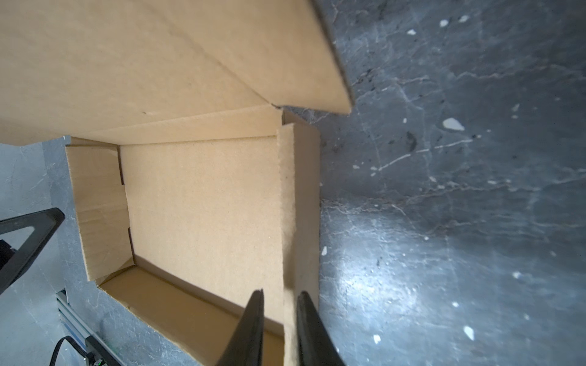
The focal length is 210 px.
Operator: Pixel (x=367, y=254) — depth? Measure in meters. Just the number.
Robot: 0.134
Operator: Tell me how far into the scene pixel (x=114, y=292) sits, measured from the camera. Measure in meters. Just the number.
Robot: 0.246
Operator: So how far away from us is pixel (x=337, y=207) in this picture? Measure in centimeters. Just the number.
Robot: 14.0
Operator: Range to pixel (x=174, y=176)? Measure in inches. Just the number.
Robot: 8.4
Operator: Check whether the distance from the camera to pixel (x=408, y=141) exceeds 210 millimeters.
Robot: no
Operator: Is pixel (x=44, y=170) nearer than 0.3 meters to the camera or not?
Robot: no
